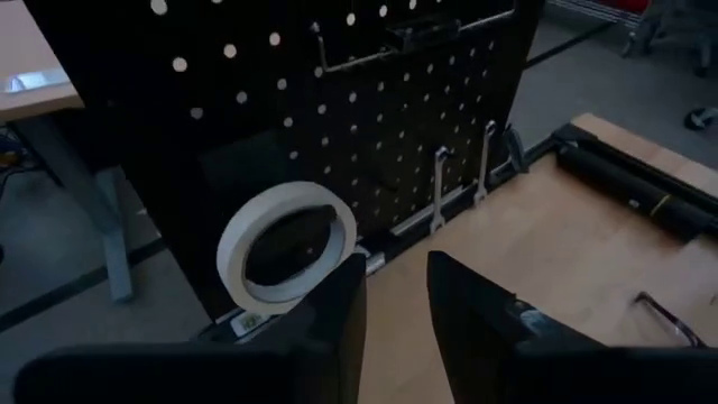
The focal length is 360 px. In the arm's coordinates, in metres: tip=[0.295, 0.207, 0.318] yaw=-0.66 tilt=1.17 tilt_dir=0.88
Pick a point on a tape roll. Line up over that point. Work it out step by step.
Tape roll: at (286, 246)
Going straight down, the gripper lands: below the image
Gap right in the image ~ -0.053 m
Gap up in the image ~ 0.086 m
Image right, in the arm's axes = (cos(yaw), sin(yaw)) = (cos(-0.66), sin(-0.66)) = (0.790, -0.613)
Image up, in the arm's axes = (-sin(yaw), cos(yaw)) = (0.613, 0.790)
Move = gap right * image right + gap up * image up = -0.053 * (0.790, -0.613) + 0.086 * (0.613, 0.790) = (0.011, 0.100) m
Goal = tip + move = (0.295, 0.207) + (0.011, 0.100) = (0.306, 0.307) m
Distance to move = sqrt(0.011**2 + 0.100**2) = 0.101 m
Lined up before the move (within 0.02 m)? 0.101 >= 0.02, so no
